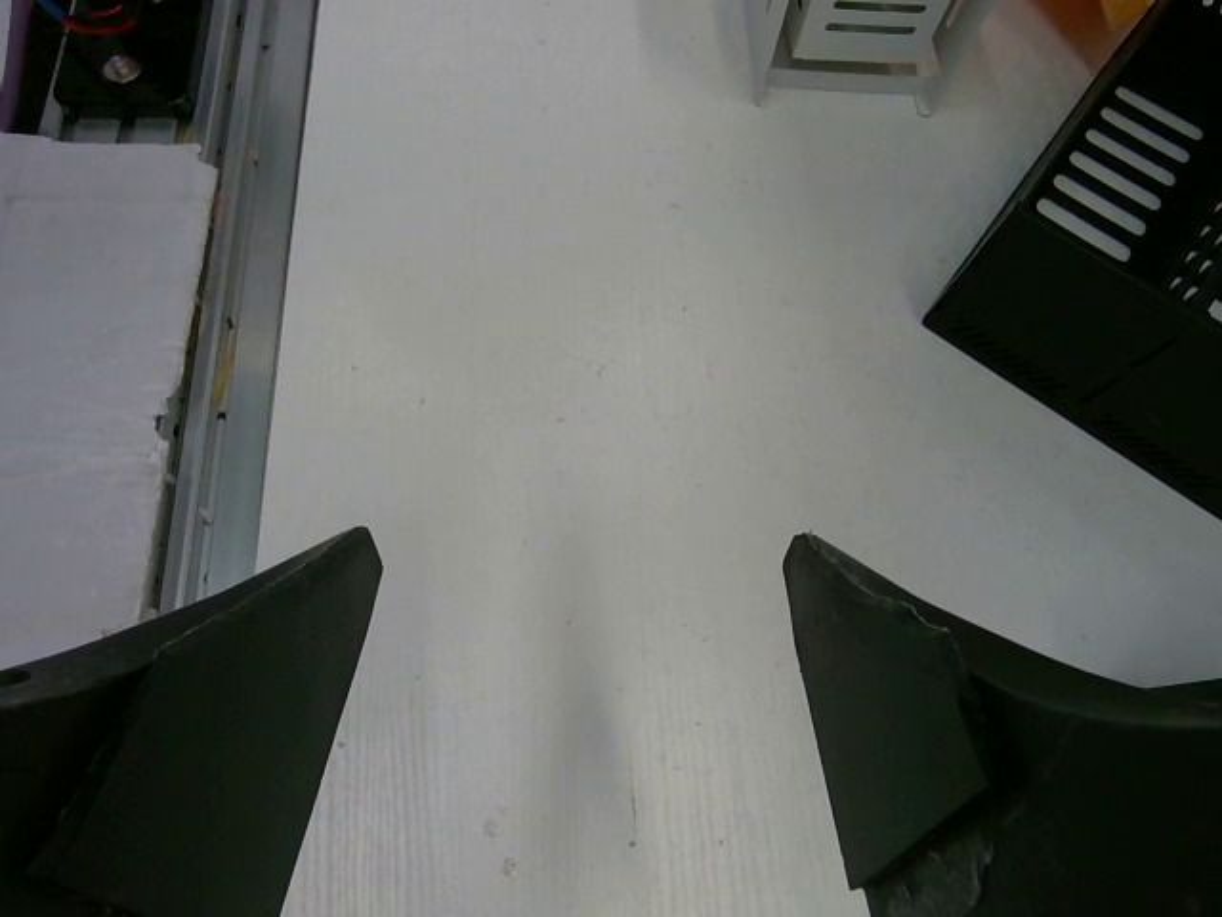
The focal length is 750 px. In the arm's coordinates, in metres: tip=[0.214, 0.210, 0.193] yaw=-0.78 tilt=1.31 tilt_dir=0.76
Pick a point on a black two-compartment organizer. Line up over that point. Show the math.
Black two-compartment organizer: at (1083, 297)
Going straight down, the gripper lands at: (552, 682)
Gap right in the image ≈ 0.221 m
Gap up in the image ≈ 0.154 m
Image right, in the arm's axes = (cos(yaw), sin(yaw)) = (cos(-0.78), sin(-0.78)) = (0.711, -0.703)
Image up, in the arm's axes = (-sin(yaw), cos(yaw)) = (0.703, 0.711)
Move = gap right × image right + gap up × image up = 0.221 × (0.711, -0.703) + 0.154 × (0.703, 0.711) = (0.265, -0.046) m
Target = tip + move = (0.214, 0.210) + (0.265, -0.046) = (0.479, 0.164) m
Length of the move = √(0.265² + (-0.046)²) = 0.269 m
Lined up before moving (within 0.02 m)? 0.269 ≥ 0.02, so no
